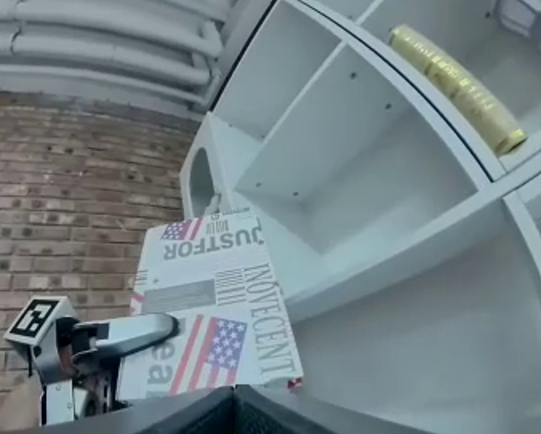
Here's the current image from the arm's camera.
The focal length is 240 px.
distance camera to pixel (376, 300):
55.8 cm
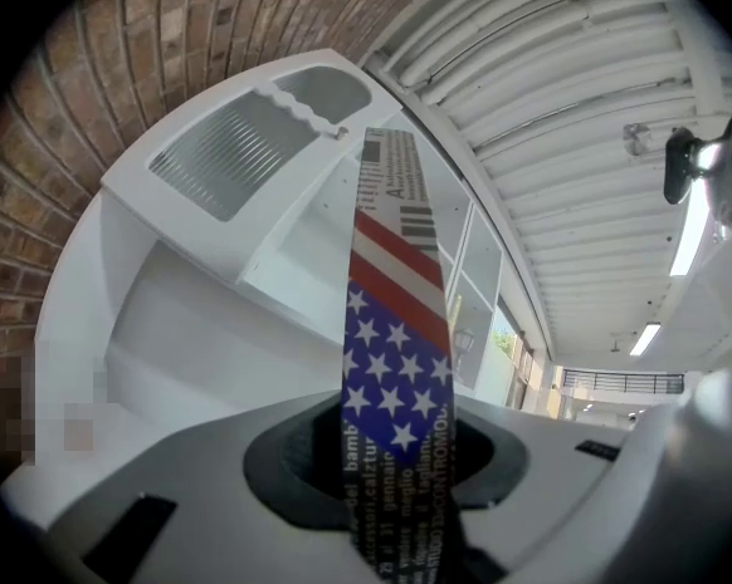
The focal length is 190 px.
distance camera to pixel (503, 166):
111.6 cm
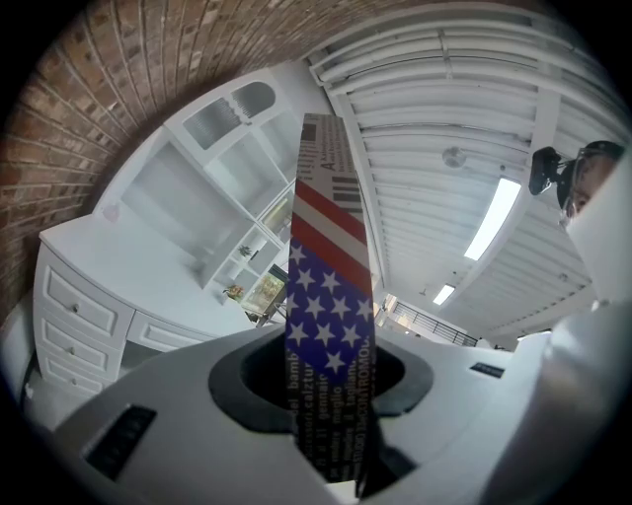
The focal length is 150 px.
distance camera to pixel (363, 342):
7.1 cm
